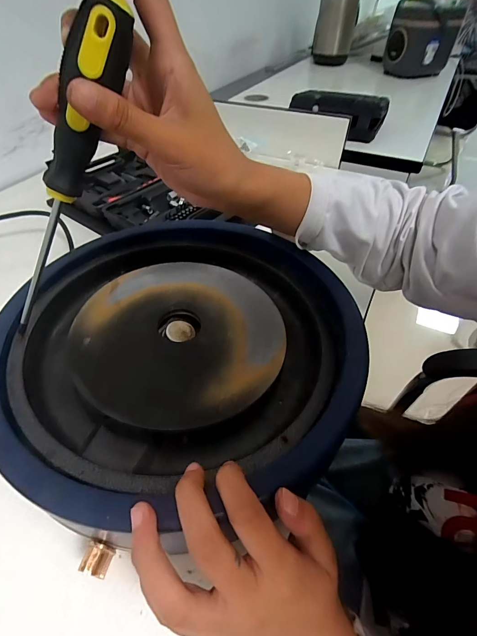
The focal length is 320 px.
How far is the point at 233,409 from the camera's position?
0.766 ft

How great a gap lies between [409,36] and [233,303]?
1322 millimetres

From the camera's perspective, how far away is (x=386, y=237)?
31.1 centimetres

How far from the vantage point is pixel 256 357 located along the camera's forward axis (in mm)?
266

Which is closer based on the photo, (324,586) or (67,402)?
(324,586)

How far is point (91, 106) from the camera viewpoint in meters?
0.162

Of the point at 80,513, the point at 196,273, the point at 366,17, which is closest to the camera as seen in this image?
the point at 80,513

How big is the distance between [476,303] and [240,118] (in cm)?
60.3

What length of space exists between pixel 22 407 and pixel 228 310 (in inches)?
6.87

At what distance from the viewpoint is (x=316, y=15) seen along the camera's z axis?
133.8cm

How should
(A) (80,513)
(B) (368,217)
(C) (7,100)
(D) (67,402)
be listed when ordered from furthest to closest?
(C) (7,100) > (B) (368,217) > (D) (67,402) > (A) (80,513)

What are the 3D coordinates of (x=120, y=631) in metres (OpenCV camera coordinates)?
(-0.077, 0.205, 0.208)

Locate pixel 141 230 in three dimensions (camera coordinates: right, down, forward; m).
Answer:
(-0.108, -0.097, 0.354)

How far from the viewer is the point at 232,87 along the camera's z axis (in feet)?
3.893

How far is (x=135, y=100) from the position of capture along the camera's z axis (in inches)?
7.88

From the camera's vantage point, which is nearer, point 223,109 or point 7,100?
point 7,100

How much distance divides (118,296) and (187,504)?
0.648ft

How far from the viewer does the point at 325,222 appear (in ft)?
0.926

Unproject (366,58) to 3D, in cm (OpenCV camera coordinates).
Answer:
(57.3, -115.9, 147.0)

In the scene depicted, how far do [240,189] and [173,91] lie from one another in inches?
2.67

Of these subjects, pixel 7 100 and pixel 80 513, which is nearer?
pixel 80 513

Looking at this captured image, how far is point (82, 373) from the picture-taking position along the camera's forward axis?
0.243 metres

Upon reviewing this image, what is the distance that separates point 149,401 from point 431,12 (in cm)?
146.9
